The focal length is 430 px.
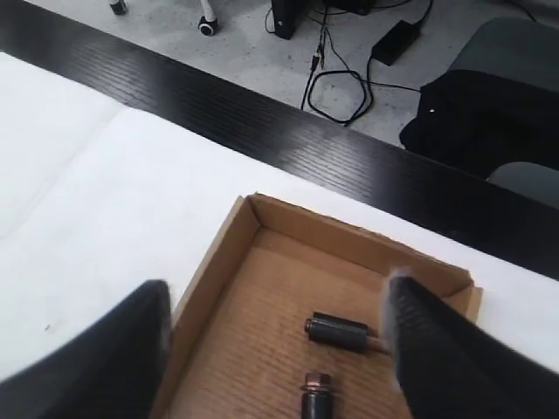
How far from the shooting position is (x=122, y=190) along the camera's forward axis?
0.346 meters

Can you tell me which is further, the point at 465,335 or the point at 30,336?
the point at 30,336

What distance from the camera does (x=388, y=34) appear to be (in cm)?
138.7

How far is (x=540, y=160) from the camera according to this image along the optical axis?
2.028ft

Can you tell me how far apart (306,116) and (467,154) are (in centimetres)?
35.5

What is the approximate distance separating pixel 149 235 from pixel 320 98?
106.7 cm

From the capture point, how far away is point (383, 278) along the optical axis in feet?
0.961

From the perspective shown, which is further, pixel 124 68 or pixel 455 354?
pixel 124 68

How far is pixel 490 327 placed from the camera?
27.7 centimetres

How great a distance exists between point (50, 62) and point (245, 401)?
0.368m

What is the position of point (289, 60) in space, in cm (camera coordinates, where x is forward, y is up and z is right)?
(144.6, 43.8, 2.6)

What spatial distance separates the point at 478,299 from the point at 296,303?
112mm

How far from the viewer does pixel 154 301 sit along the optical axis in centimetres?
10.1

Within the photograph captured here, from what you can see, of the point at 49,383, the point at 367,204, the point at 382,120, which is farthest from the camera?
the point at 382,120

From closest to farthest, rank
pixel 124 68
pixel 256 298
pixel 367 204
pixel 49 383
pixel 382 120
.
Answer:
pixel 49 383 < pixel 256 298 < pixel 367 204 < pixel 124 68 < pixel 382 120

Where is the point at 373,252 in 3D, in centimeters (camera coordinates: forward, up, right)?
(27.8, -4.0, 5.9)

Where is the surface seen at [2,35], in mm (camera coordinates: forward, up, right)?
(456, 164, -295)

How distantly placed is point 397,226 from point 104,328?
256mm

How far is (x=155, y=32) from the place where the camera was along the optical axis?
157.0 cm

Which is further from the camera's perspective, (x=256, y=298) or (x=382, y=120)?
(x=382, y=120)

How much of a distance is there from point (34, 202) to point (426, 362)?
1.127 feet

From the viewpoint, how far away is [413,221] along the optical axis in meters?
0.318

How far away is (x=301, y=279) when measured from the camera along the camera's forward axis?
0.298 m
